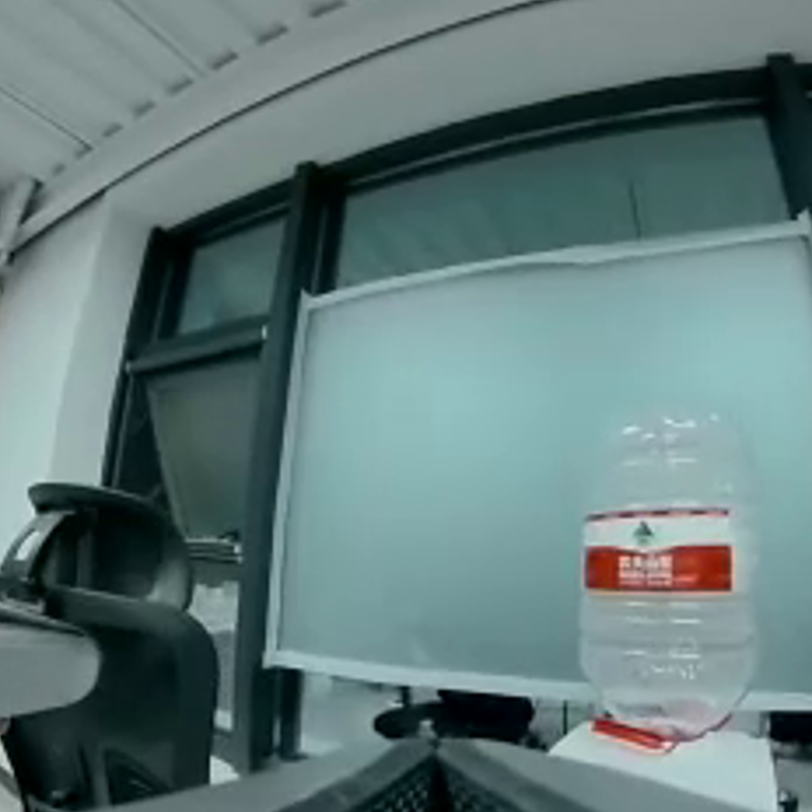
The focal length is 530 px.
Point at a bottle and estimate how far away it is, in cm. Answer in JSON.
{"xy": [670, 624], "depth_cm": 57.6}
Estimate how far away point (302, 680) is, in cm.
160.6
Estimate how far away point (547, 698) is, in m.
1.224
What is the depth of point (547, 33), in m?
1.246
